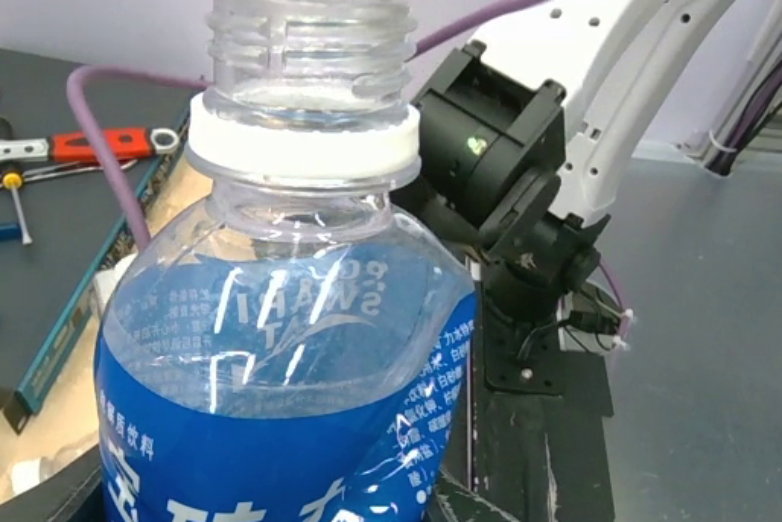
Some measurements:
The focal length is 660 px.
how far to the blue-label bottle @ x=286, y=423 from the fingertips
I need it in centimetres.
About 7.0 cm.
